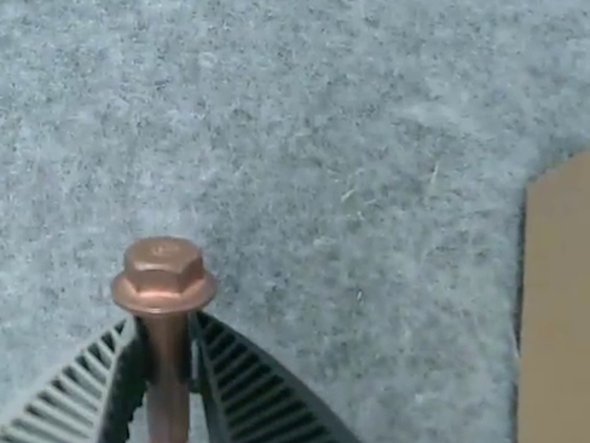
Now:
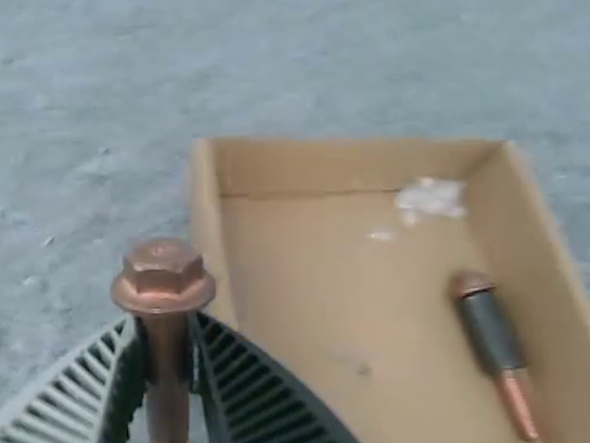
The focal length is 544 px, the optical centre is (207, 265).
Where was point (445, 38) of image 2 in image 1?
out of view
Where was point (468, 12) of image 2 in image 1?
out of view
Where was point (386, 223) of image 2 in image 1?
out of view
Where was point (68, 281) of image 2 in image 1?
[357, 252]
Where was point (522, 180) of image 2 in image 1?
out of view
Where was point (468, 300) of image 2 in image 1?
out of view
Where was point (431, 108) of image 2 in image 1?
out of view
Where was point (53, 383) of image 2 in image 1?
on the gripper
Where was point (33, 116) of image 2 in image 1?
[350, 22]
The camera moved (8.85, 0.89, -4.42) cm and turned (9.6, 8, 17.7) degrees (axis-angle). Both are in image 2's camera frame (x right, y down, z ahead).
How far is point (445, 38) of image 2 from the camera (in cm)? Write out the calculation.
Match in image 1: out of view, so can't triangulate
Depth by eye ≈ 35.1 cm
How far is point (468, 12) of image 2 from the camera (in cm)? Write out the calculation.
Match in image 1: out of view, so can't triangulate
Depth by eye ≈ 36.6 cm
